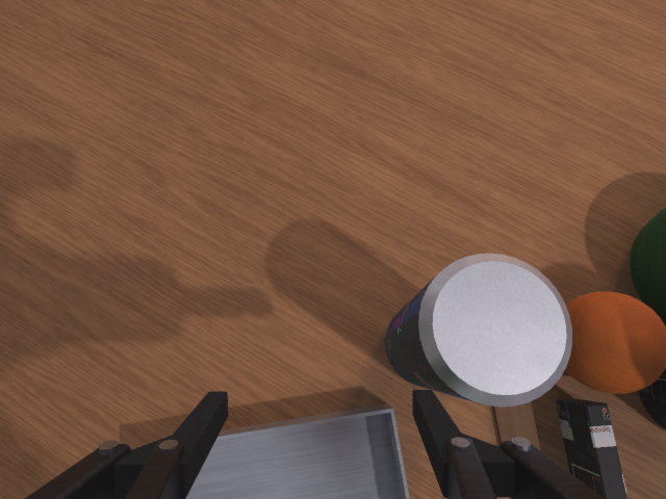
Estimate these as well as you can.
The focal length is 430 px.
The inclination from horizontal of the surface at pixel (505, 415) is 0 deg.
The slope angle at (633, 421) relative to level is 0 deg.
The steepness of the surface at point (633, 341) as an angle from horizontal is 9 deg.
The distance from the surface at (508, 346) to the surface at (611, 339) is 11.5 cm.
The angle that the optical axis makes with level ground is 75 deg.
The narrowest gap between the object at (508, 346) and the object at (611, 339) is 4.3 cm.
